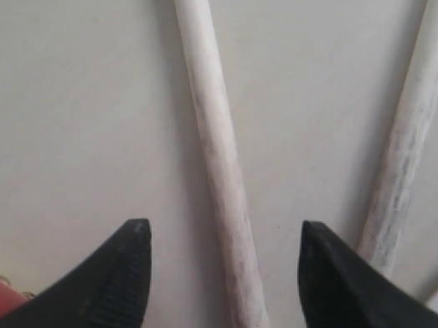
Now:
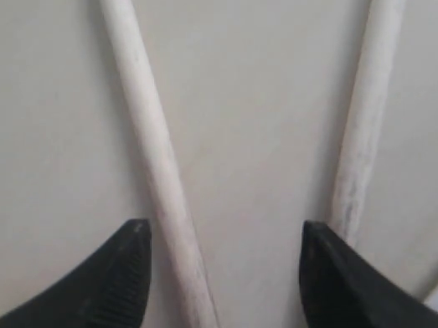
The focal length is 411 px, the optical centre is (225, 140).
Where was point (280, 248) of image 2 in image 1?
[326, 201]
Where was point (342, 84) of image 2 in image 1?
[398, 43]
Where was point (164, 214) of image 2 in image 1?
[206, 156]
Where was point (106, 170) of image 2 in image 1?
[146, 104]
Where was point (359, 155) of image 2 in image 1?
[413, 113]
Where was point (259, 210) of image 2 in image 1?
[307, 160]
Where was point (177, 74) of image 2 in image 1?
[230, 13]
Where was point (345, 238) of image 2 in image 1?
[397, 193]
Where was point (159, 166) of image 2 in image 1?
[205, 105]
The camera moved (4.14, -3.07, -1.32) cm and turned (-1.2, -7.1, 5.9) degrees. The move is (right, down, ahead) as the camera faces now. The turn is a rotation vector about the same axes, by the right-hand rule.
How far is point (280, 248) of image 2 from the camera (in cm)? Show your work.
Same point in image 1: (326, 201)
Lens distortion: small
Corrected for the turn = (326, 201) rotated by (1.2, 7.1, -5.9) degrees = (387, 181)
Disparity in x = 387 − 280 = 107 px
Pixels from centre = 387 − 225 = 162 px
Depth = (focal length × move right − pixels from centre × move ahead) / disparity = (411 × 4.14 − 162 × (-1.32)) / 107 = (1701.54 − (-213.84)) / 107 = 1915.38 / 107 = 17.9 cm
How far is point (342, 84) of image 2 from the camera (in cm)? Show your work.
Same point in image 1: (398, 43)
Lens distortion: small
Corrected for the turn = (398, 43) rotated by (1.2, 7.1, -5.9) degrees = (450, 6)
Disparity in x = 450 − 342 = 108 px
Pixels from centre = 450 − 225 = 225 px
Depth = (focal length × move right − pixels from centre × move ahead) / disparity = (411 × 4.14 − 225 × (-1.32)) / 108 = (1701.54 − (-297)) / 108 = 1998.54 / 108 = 18.5 cm
